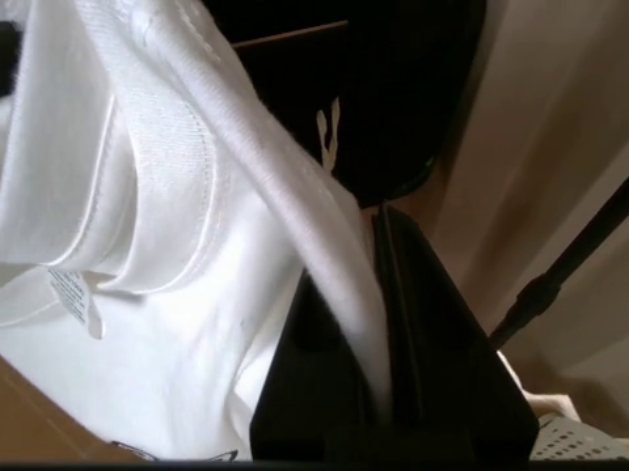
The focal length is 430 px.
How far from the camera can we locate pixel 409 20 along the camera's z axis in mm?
437

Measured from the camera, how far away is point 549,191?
67.1 cm

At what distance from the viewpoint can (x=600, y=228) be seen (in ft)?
1.155

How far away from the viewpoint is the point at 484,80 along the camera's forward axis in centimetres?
62.6

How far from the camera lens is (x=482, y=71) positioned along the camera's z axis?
615 mm
